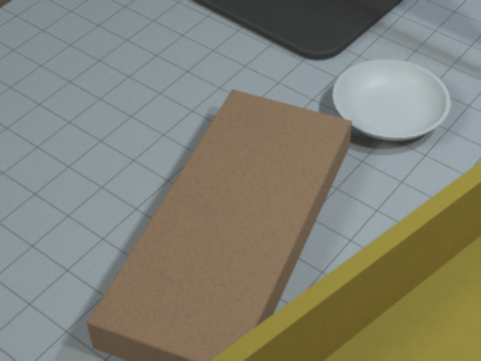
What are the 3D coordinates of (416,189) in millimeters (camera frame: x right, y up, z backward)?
(132, -6, -651)

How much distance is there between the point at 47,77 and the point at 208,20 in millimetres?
156

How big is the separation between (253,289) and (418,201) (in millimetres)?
161

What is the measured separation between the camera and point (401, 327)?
56.6 centimetres

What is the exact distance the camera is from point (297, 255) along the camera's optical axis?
599 millimetres

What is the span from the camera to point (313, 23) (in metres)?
0.77

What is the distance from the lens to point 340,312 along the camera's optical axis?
523mm

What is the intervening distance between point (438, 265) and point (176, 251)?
0.18 meters

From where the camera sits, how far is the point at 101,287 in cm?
59.4

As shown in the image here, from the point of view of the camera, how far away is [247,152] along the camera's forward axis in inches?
25.06

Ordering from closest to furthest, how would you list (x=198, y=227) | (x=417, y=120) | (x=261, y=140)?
(x=198, y=227) → (x=261, y=140) → (x=417, y=120)

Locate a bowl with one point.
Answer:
[391,99]

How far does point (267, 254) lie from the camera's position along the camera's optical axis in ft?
1.88

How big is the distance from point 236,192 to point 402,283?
0.430ft

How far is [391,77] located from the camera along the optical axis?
0.72 m

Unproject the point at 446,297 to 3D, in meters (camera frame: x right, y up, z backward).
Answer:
(0.137, -0.078, -0.581)

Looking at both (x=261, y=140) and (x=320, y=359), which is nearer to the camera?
(x=320, y=359)

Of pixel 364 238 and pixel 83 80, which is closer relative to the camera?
pixel 364 238
